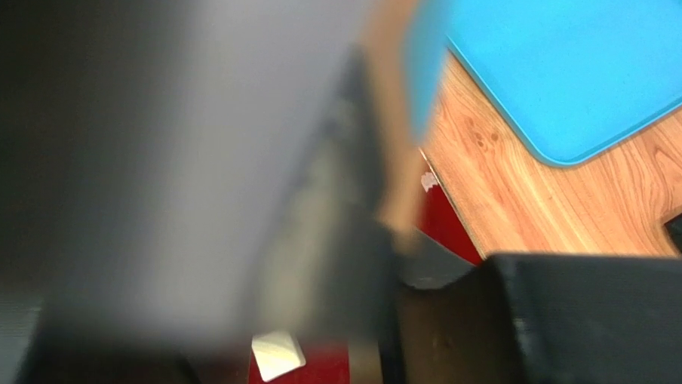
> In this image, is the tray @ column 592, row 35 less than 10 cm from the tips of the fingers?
No
